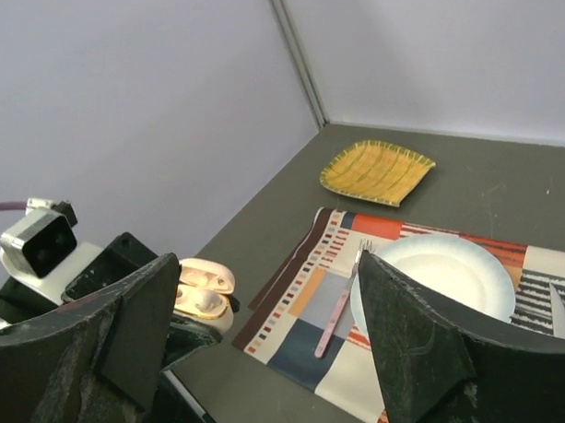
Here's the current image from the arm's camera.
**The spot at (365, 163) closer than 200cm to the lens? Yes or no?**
yes

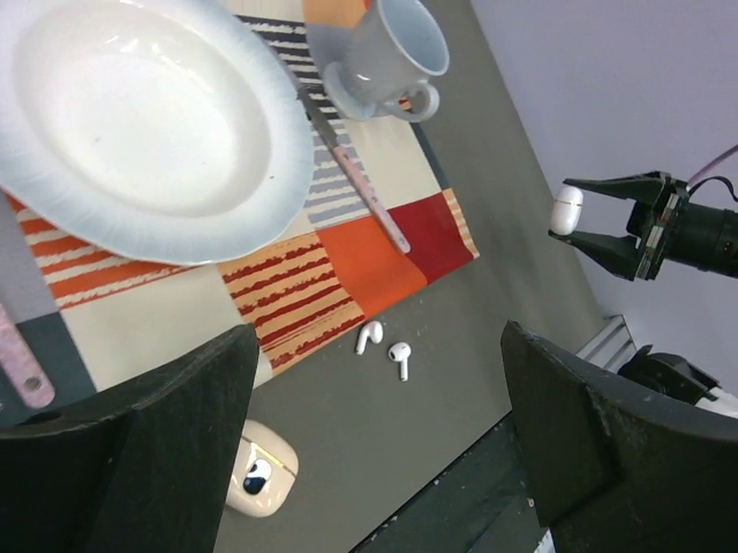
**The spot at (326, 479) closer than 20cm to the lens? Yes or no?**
no

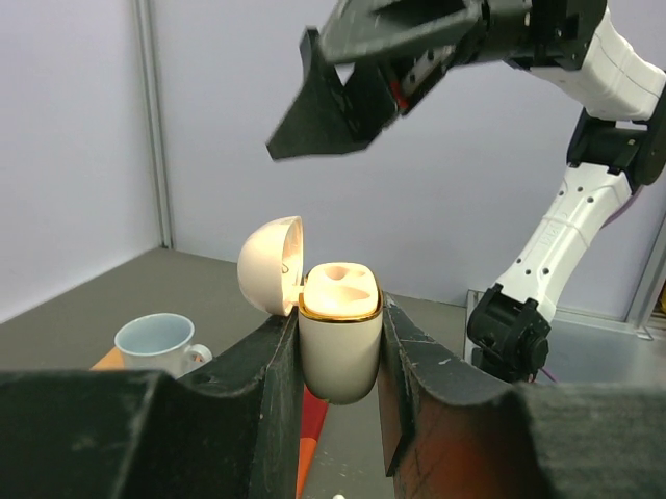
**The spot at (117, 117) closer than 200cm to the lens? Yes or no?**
yes

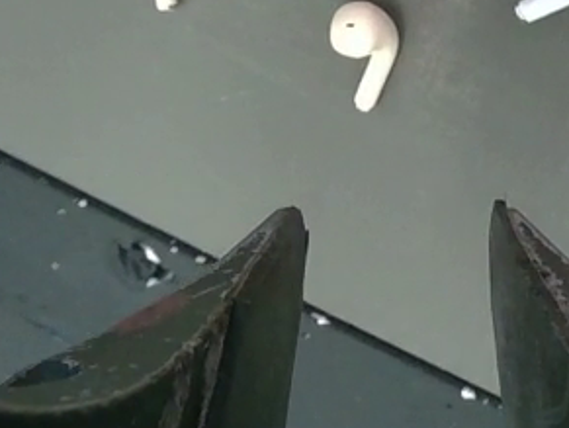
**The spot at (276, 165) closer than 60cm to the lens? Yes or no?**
yes

